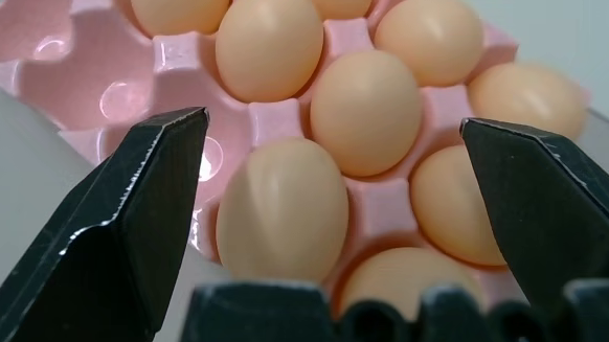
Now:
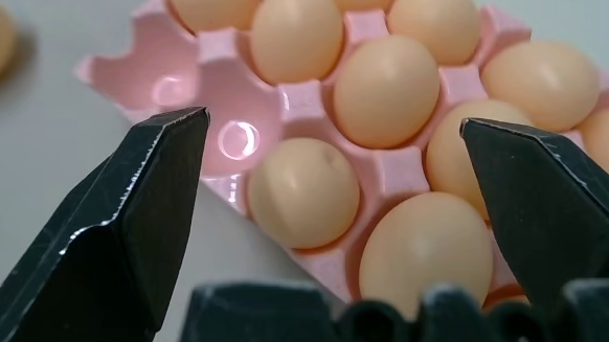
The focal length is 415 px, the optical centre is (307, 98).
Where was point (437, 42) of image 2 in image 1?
out of view
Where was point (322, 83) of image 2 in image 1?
[206, 35]
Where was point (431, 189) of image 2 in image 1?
[313, 143]
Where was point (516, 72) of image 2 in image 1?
[404, 25]
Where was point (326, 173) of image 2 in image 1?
hidden
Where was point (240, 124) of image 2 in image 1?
[122, 83]
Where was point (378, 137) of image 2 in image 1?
[260, 91]
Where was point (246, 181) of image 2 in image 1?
[113, 137]
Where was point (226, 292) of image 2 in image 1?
on the gripper
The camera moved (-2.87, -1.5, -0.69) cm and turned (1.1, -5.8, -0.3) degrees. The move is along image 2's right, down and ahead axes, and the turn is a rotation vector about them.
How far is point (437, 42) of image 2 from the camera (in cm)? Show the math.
Same point in image 1: out of view, so can't triangulate
Estimated depth ≈ 16.8 cm
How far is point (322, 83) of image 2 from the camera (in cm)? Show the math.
Same point in image 1: (206, 35)
Lens distortion: small
Corrected for the turn = (206, 35) rotated by (-1.1, 5.8, 0.3) degrees = (250, 44)
Shift in x = 250 − 322 = -72 px
Pixels from centre = 250 − 307 = -57 px
Depth = (focal length × move right − pixels from centre × move ahead) / shift = (415 × (-2.87) − (-57) × (-0.69)) / (-72) = (-1191.05 − 39.33) / (-72) = -1230.38 / (-72) = 17.1 cm
